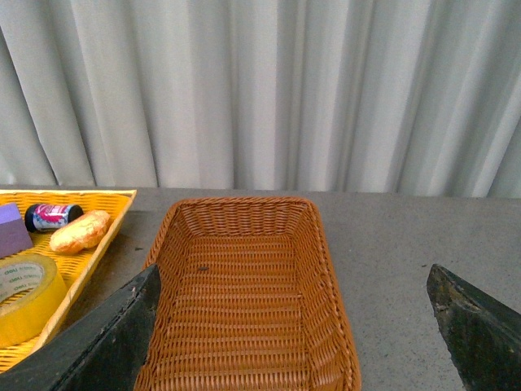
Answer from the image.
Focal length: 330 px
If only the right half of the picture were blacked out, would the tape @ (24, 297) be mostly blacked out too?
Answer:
no
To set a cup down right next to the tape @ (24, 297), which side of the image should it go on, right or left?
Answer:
left
